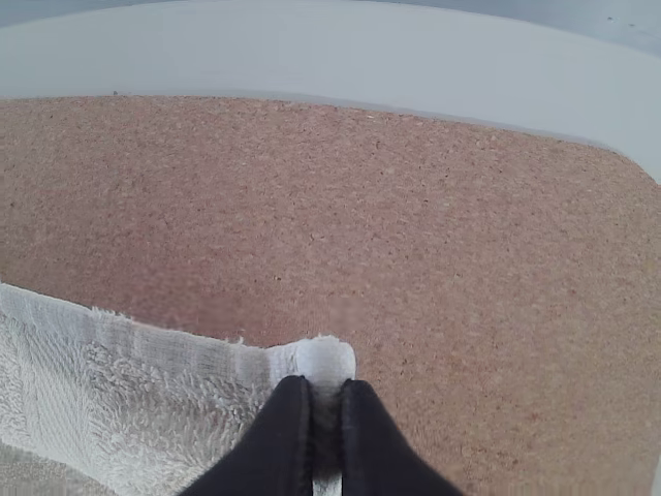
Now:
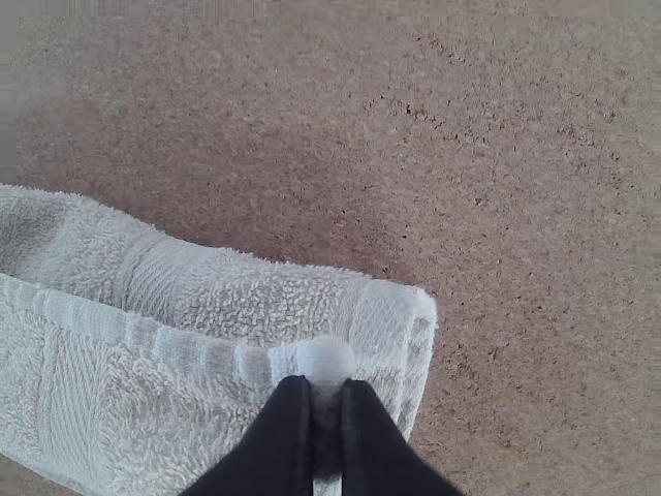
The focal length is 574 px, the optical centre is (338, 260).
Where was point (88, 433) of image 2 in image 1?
moved
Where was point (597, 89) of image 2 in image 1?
[503, 442]
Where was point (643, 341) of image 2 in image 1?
out of view
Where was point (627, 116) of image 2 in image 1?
[531, 462]
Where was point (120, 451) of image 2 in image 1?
moved
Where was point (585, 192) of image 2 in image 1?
out of view
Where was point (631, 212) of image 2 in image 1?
out of view
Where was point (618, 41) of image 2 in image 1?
[536, 381]
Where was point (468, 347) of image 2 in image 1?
out of view
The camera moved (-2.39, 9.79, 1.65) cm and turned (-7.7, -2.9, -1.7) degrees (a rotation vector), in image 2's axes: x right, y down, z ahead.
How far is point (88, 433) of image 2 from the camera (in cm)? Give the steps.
Same point in image 1: it moved, so can't triangulate
Depth by eye ≈ 10.9 cm
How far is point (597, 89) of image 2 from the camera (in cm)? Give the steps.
Same point in image 1: (503, 442)
Lens distortion: too large to triangulate
Depth by eye ≈ 16.6 cm
